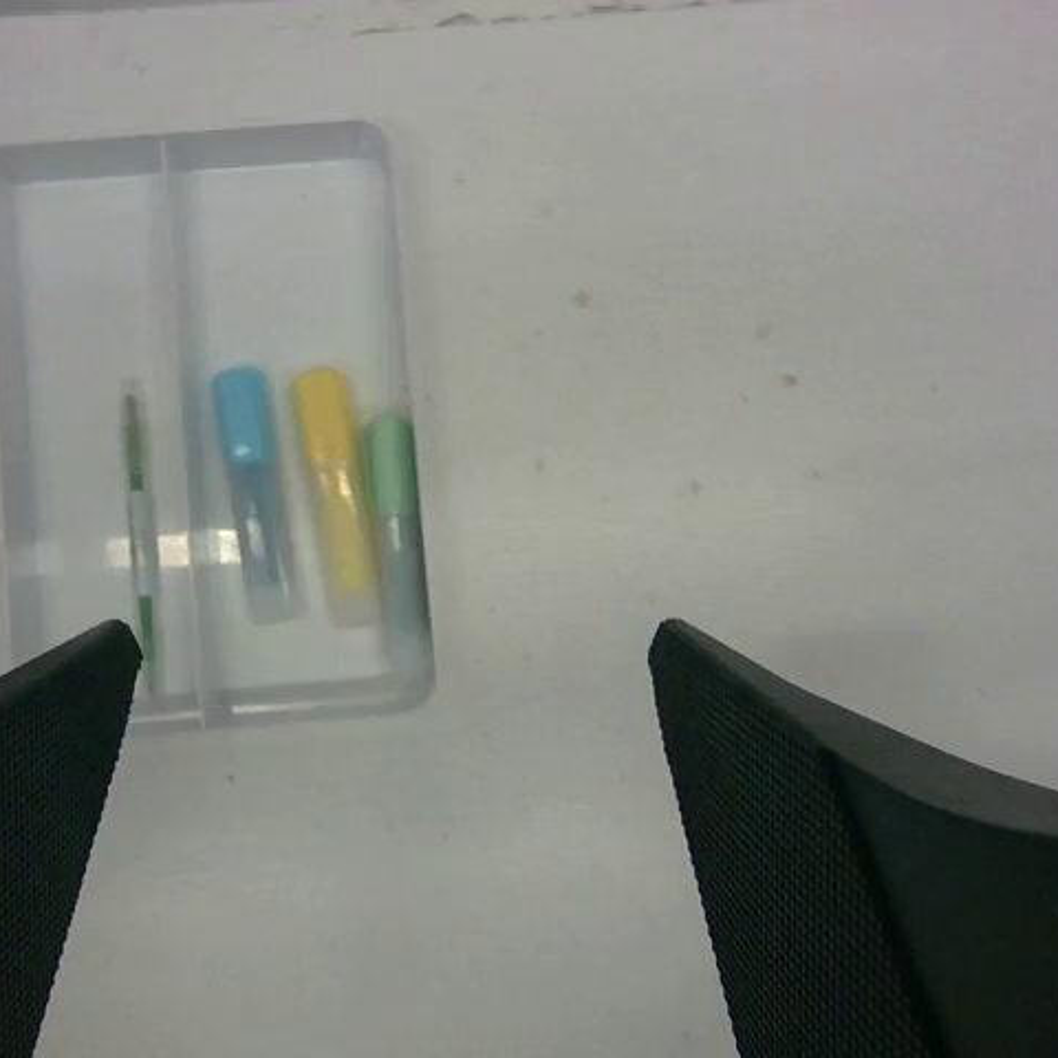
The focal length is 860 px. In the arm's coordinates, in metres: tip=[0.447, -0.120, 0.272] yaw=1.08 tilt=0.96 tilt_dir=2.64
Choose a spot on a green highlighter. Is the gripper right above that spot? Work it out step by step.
Green highlighter: pixel (389, 441)
Where the gripper would land: (393, 654)
Offset right in the image ≈ -0.003 m
Offset up in the image ≈ 0.095 m
Image right, in the arm's axes = (cos(yaw), sin(yaw)) = (cos(1.08), sin(1.08)) = (0.471, 0.882)
Image up, in the arm's axes = (-sin(yaw), cos(yaw)) = (-0.882, 0.471)
Move = offset right × image right + offset up × image up = -0.003 × (0.471, 0.882) + 0.095 × (-0.882, 0.471) = (-0.085, 0.042) m
New position = tip + move = (0.447, -0.120) + (-0.085, 0.042) = (0.362, -0.078) m
Length of the move = √((-0.085)² + 0.042²) = 0.095 m
Lined up (within 0.02 m)? 0.095 ≥ 0.02, so no
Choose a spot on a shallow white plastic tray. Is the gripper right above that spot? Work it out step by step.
Shallow white plastic tray: pixel (164, 263)
Where the gripper would land: (393, 654)
Offset right in the image ≈ -0.111 m
Offset up in the image ≈ 0.183 m
Image right, in the arm's axes = (cos(yaw), sin(yaw)) = (cos(1.08), sin(1.08)) = (0.471, 0.882)
Image up, in the arm's axes = (-sin(yaw), cos(yaw)) = (-0.882, 0.471)
Move = offset right × image right + offset up × image up = -0.111 × (0.471, 0.882) + 0.183 × (-0.882, 0.471) = (-0.214, -0.012) m
New position = tip + move = (0.447, -0.120) + (-0.214, -0.012) = (0.233, -0.132) m
Length of the move = √((-0.214)² + (-0.012)²) = 0.214 m
Lined up (within 0.02 m)? 0.214 ≥ 0.02, so no
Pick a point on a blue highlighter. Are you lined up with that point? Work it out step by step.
Blue highlighter: pixel (243, 386)
Where the gripper would land: (393, 654)
Offset right in the image ≈ -0.069 m
Offset up in the image ≈ 0.120 m
Image right, in the arm's axes = (cos(yaw), sin(yaw)) = (cos(1.08), sin(1.08)) = (0.471, 0.882)
Image up, in the arm's axes = (-sin(yaw), cos(yaw)) = (-0.882, 0.471)
Move = offset right × image right + offset up × image up = -0.069 × (0.471, 0.882) + 0.120 × (-0.882, 0.471) = (-0.138, -0.004) m
New position = tip + move = (0.447, -0.120) + (-0.138, -0.004) = (0.309, -0.124) m
Length of the move = √((-0.138)² + (-0.004)²) = 0.138 m
Lined up (within 0.02 m)? 0.138 ≥ 0.02, so no
